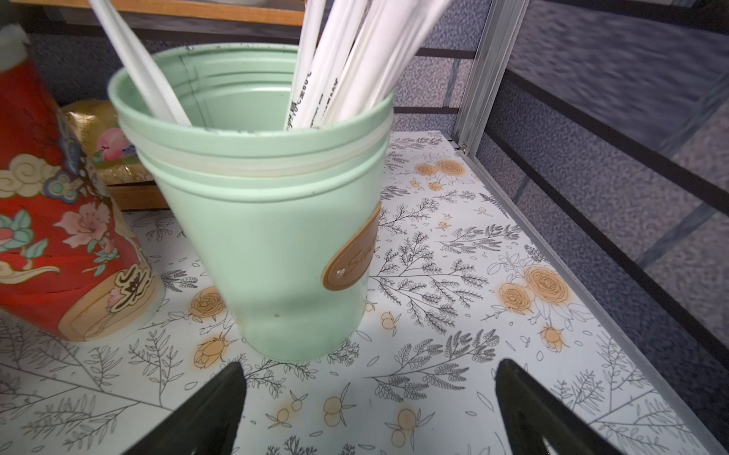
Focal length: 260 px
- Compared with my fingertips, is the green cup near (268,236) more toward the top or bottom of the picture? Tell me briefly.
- The green cup near (268,236) is nearer the top of the picture than the fingertips.
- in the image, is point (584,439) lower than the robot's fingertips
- Yes.
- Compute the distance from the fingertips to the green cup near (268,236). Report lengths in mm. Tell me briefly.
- It's 62 millimetres.
